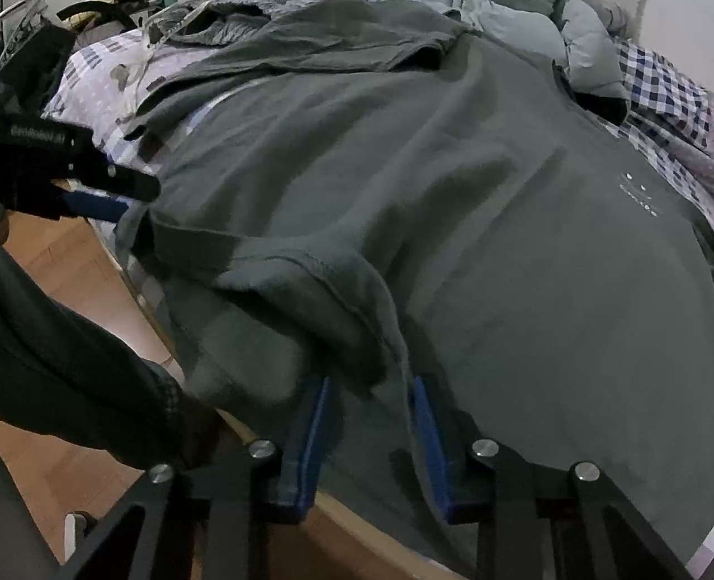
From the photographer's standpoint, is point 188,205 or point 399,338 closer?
point 399,338

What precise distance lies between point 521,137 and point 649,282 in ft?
0.51

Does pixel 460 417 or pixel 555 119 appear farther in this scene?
pixel 555 119

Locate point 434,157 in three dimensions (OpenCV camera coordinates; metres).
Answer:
(0.047, -0.082, 0.197)

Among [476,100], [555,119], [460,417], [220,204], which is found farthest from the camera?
[555,119]

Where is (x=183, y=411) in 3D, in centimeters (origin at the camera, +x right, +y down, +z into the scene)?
(-27.8, 19.1, 47.1)

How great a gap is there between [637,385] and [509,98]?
0.31 m

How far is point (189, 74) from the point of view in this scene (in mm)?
243

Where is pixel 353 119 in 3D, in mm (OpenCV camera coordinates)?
(-3, -120, 222)

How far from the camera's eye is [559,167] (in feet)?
0.74

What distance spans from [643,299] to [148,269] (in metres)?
0.32

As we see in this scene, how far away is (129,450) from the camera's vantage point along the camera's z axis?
375 millimetres

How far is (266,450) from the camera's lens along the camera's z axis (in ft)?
0.25

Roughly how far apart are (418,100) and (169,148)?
21.0 cm

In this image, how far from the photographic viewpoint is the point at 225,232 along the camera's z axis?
0.18 m

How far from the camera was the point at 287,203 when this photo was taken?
0.593ft

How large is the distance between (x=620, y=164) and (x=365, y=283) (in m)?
0.43

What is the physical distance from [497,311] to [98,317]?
83.0 centimetres

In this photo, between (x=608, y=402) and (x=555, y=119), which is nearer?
(x=608, y=402)

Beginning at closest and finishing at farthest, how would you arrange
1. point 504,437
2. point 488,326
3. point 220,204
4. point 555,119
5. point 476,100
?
point 504,437, point 488,326, point 220,204, point 476,100, point 555,119

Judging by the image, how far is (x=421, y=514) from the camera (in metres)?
0.12

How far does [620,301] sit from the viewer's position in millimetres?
160

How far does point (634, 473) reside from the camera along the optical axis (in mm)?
101
